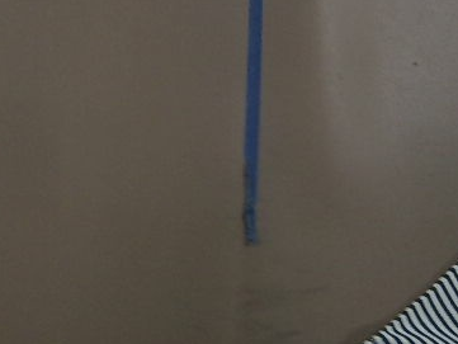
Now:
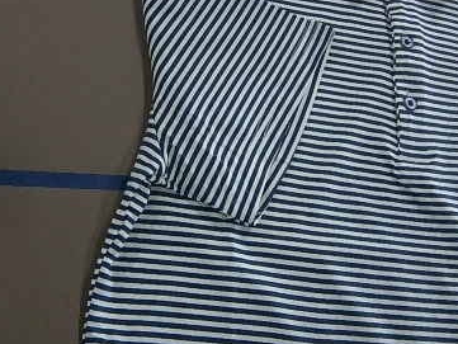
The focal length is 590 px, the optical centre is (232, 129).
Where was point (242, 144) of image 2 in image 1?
out of view
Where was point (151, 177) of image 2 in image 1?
out of view
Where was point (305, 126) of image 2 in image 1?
out of view
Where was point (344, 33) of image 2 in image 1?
out of view
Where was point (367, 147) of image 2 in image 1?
out of view
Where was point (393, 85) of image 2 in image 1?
out of view
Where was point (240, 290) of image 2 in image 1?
out of view
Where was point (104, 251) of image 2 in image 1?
out of view
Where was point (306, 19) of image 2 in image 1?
out of view
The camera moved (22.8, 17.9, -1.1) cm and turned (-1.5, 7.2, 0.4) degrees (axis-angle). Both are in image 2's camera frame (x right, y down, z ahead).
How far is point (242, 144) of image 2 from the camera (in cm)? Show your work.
Same point in image 1: out of view, so can't triangulate
Estimated depth ≈ 40.3 cm
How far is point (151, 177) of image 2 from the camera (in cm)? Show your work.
Same point in image 1: out of view, so can't triangulate
Estimated depth ≈ 37.7 cm
